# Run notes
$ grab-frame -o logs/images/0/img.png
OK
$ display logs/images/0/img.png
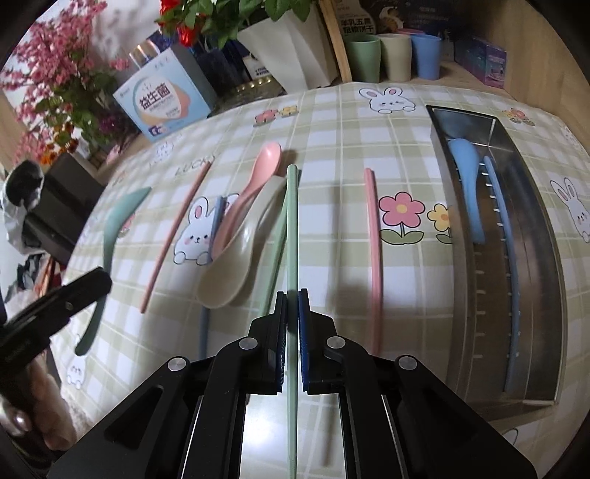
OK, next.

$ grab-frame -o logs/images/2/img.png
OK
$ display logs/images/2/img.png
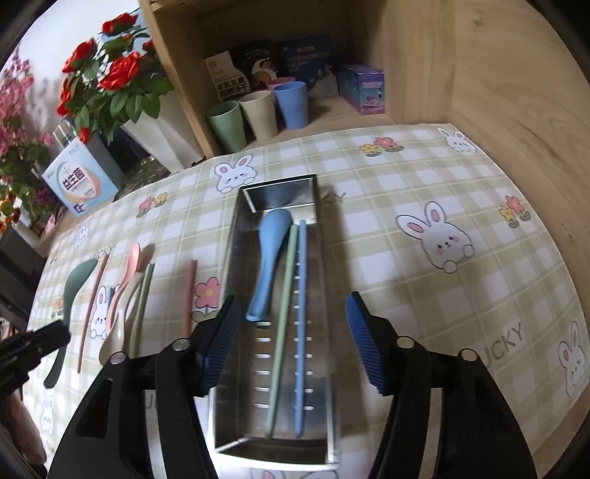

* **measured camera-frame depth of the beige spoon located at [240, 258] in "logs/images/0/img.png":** 19.3 cm
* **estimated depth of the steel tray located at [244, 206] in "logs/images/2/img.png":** 26.6 cm
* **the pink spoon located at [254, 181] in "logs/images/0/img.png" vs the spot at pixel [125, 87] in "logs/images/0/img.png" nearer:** The pink spoon located at [254, 181] in "logs/images/0/img.png"
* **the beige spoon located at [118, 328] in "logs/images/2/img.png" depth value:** 21.7 cm
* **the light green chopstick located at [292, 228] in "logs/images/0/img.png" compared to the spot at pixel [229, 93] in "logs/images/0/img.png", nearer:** The light green chopstick located at [292, 228] in "logs/images/0/img.png"
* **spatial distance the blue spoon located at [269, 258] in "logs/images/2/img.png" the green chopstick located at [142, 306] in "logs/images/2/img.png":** 18.6 cm
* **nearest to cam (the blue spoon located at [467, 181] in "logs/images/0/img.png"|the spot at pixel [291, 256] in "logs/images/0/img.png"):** The spot at pixel [291, 256] in "logs/images/0/img.png"
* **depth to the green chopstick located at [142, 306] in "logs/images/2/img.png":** 24.7 cm
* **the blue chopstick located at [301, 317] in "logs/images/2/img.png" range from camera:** 20.2 cm
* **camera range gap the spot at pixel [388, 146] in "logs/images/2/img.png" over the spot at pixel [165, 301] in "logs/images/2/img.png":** 9.7 cm
